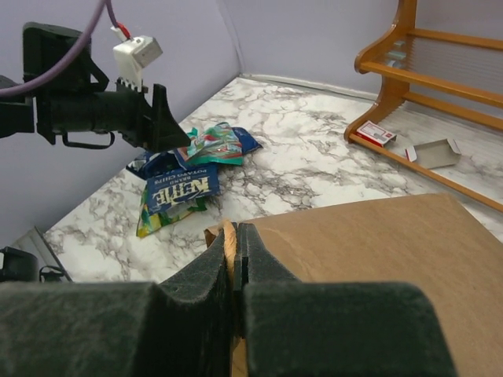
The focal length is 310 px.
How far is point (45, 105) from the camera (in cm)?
35.9
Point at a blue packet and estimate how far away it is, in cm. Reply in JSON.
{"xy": [170, 188], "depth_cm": 59.0}
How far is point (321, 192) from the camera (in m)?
0.576
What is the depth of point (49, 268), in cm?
64.3
